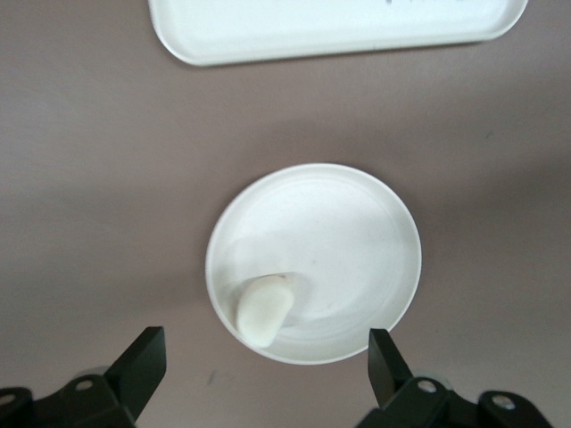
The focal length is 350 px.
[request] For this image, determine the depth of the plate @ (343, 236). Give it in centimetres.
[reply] 33.1 cm
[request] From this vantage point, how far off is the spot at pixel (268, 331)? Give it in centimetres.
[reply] 30.3 cm
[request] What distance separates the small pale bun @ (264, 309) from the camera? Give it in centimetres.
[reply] 30.5 cm
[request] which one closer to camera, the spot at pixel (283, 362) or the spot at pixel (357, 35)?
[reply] the spot at pixel (357, 35)
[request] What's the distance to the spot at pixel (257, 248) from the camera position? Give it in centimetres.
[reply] 32.6 cm
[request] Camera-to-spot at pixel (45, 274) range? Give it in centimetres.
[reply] 32.0 cm
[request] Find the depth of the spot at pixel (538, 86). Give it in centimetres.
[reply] 31.4 cm
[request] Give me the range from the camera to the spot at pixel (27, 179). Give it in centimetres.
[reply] 29.7 cm
